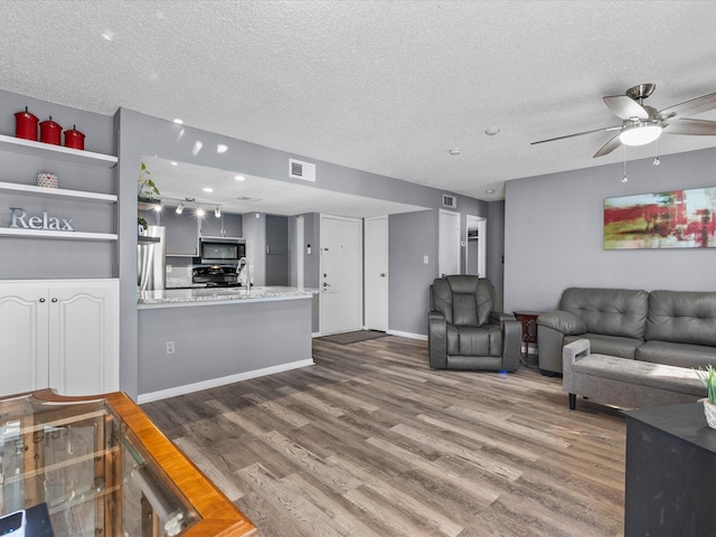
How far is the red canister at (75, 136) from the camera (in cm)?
275.4
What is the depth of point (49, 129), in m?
2.67
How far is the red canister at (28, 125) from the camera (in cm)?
255.5
